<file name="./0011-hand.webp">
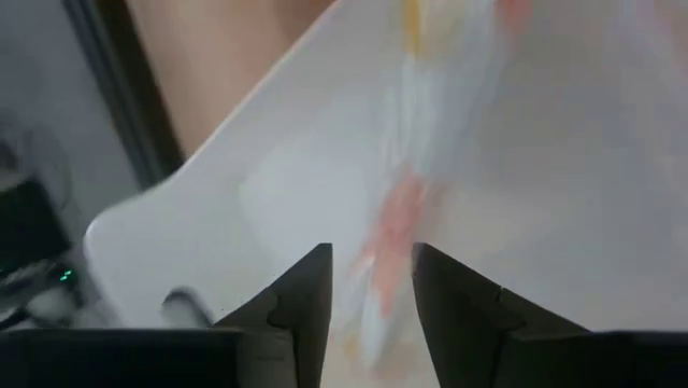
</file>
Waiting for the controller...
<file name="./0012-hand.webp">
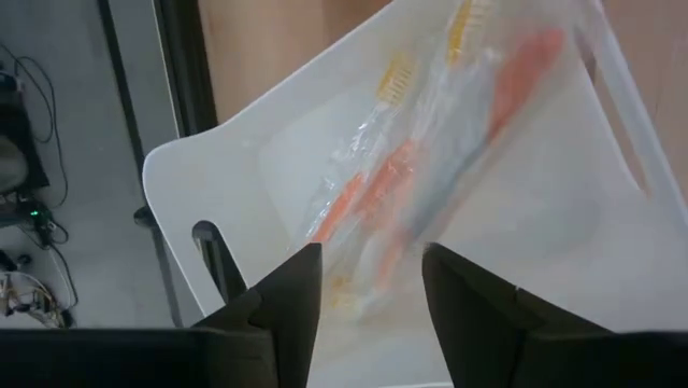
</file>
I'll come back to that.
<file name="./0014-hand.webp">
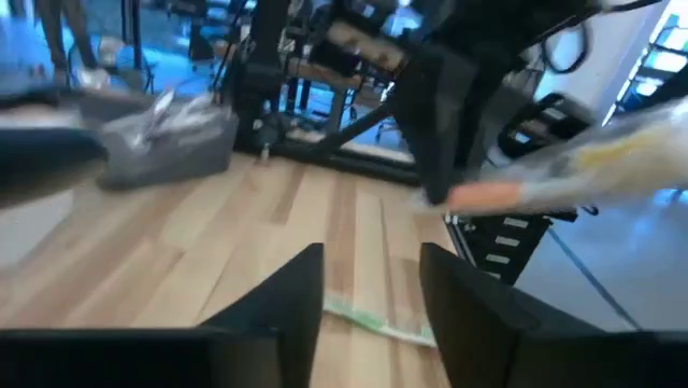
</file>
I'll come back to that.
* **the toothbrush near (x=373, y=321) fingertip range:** 9.3in
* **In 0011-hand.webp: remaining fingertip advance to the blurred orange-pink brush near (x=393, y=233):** 1.8in
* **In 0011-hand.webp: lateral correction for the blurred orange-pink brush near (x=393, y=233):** 0.4in right
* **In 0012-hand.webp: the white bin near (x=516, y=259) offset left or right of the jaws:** 3.1in right
